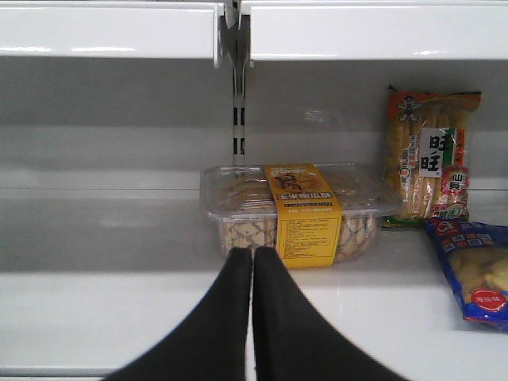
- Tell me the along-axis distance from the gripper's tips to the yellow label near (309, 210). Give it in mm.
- 290 mm.
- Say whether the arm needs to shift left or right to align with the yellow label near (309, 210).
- Right.
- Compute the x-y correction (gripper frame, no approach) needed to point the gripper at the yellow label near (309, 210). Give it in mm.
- Right 64 mm, down 119 mm.
